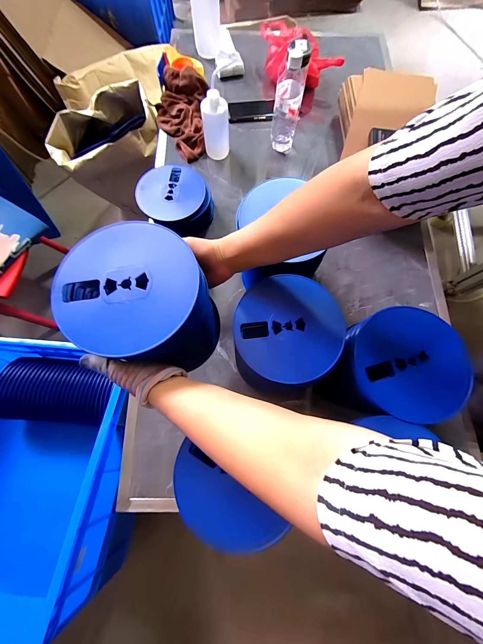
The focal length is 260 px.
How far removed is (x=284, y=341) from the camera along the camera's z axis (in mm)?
398

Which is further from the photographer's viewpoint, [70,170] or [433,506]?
[70,170]

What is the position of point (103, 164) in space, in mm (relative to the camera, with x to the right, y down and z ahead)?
(-453, -514, 837)

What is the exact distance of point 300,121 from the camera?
0.831 m

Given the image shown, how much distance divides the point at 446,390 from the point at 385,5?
2639 mm

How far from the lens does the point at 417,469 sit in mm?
142

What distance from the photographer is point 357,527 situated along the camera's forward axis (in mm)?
144

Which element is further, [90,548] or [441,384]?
[90,548]

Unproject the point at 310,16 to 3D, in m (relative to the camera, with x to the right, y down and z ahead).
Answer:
(0.454, -2.011, 1.686)

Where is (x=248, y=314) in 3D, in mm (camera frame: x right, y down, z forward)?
(11, -11, 407)

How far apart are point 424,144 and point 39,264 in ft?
4.474

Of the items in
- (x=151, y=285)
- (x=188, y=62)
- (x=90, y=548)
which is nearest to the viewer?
(x=151, y=285)

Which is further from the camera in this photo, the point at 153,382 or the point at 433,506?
the point at 153,382

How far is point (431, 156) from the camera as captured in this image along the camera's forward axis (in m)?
0.191

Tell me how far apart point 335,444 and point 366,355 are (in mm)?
248

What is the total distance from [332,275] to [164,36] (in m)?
1.774

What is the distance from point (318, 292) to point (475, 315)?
119.6cm

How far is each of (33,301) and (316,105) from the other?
1375 mm

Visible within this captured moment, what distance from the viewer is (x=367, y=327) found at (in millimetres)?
417

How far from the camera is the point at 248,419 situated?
0.232 meters

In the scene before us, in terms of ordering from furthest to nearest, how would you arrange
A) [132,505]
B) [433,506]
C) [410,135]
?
[132,505], [410,135], [433,506]

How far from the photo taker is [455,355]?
38.4cm

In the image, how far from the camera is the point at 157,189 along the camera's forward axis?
0.657 m
